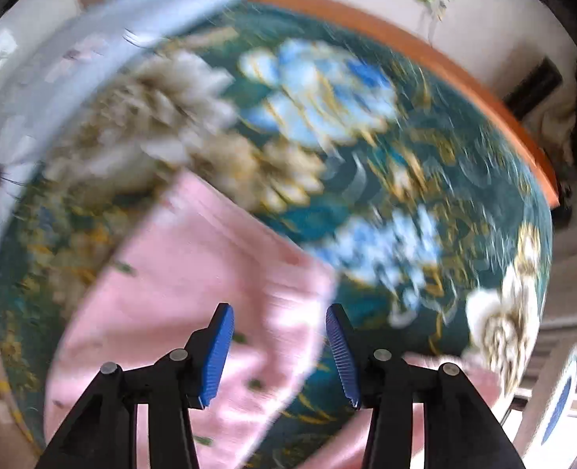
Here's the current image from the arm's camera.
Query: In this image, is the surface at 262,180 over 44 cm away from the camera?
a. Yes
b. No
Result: b
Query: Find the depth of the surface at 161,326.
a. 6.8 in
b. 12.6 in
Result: a
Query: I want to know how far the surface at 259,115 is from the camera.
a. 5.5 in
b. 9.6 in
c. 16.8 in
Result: b
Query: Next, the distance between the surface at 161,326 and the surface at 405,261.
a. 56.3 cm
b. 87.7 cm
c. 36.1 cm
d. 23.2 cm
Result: d
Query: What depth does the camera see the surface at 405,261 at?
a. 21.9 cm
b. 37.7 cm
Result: a
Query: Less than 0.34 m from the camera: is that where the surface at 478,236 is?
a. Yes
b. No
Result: a
